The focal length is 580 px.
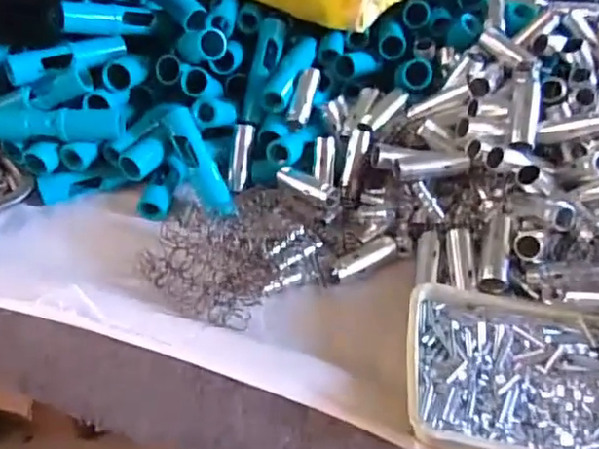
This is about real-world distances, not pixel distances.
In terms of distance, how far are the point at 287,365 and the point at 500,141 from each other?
0.303 meters

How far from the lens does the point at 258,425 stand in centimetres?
44.0

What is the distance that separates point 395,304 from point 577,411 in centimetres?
15.9

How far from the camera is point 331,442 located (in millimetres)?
432

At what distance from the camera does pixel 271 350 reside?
0.476m

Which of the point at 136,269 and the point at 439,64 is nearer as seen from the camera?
the point at 136,269

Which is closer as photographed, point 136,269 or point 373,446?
point 373,446

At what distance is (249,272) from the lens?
1.686ft

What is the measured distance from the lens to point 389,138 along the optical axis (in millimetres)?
611

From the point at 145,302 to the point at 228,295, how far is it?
0.234 feet

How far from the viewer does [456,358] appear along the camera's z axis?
45.4cm

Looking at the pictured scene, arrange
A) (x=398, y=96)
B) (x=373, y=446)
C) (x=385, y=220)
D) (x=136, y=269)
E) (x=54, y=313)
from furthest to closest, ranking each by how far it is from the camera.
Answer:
(x=398, y=96)
(x=385, y=220)
(x=136, y=269)
(x=54, y=313)
(x=373, y=446)

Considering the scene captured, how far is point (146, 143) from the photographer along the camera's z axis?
0.574 metres

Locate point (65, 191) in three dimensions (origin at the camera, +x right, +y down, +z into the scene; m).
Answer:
(-0.240, -0.034, 0.584)

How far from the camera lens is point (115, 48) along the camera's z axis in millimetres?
611

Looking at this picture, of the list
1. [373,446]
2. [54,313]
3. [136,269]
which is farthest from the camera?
[136,269]

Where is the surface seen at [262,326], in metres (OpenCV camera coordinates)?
(-0.032, 0.087, 0.489)

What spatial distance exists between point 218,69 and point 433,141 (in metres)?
0.240

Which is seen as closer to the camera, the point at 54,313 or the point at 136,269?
the point at 54,313

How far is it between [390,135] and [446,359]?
0.256 meters

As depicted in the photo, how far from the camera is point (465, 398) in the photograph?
0.433 m

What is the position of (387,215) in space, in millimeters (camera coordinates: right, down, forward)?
(86, -8, 575)

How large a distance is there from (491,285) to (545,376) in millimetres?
83
